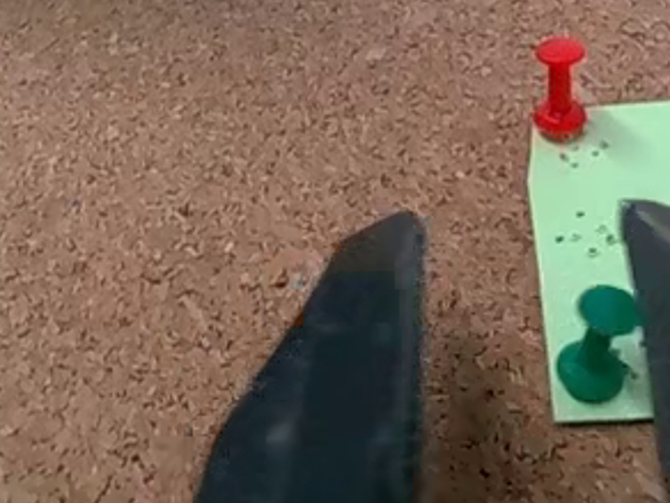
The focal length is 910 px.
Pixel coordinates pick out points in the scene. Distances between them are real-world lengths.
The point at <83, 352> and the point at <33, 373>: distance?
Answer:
0.6 cm
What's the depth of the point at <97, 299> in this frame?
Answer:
12.7 cm
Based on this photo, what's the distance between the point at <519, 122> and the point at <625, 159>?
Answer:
1.7 cm
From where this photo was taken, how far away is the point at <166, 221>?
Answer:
13.4 cm
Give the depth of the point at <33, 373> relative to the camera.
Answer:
12.1 cm
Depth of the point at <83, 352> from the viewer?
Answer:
12.2 cm
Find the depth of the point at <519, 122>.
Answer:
13.4 cm
